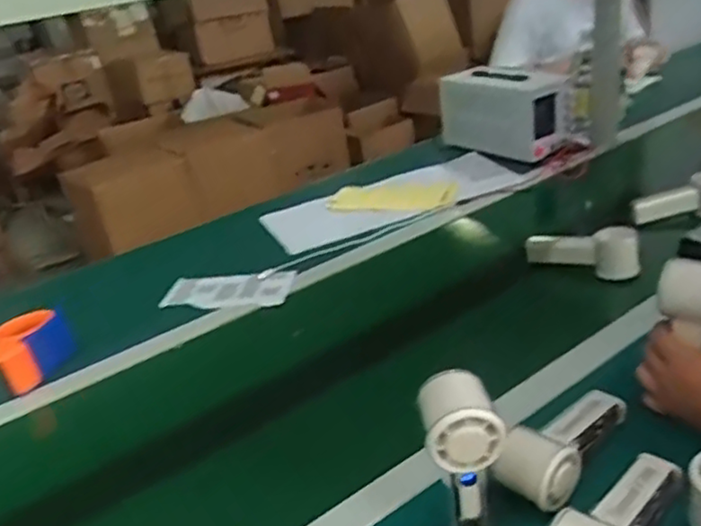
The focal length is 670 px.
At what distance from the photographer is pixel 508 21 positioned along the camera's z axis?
2.02 metres

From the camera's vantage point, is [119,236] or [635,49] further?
[119,236]

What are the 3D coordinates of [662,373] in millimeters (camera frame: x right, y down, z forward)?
(292, 103, 611)

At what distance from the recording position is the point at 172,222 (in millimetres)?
2267

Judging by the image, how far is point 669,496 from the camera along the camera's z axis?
532 millimetres

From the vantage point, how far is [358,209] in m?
1.25

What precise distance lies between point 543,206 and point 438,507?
84.3cm

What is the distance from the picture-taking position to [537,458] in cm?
56.1

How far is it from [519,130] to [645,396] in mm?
784

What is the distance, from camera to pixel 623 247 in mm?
856

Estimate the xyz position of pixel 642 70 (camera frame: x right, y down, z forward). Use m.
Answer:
(0.745, -0.491, 1.698)

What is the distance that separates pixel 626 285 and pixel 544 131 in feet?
1.38

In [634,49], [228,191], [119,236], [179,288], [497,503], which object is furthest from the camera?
[119,236]

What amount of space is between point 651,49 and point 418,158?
0.68m

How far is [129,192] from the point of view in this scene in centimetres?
230.0

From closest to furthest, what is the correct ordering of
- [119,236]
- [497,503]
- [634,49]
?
[497,503] < [634,49] < [119,236]

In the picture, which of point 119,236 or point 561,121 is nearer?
point 561,121

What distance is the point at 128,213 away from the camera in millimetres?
2324

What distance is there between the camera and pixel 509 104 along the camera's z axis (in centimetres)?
128.8

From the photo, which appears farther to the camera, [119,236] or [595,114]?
[119,236]

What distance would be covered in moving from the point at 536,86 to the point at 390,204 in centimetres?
33.6

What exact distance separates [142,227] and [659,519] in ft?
6.80

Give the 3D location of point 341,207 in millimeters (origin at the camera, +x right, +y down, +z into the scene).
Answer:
(-17, -103, 1255)
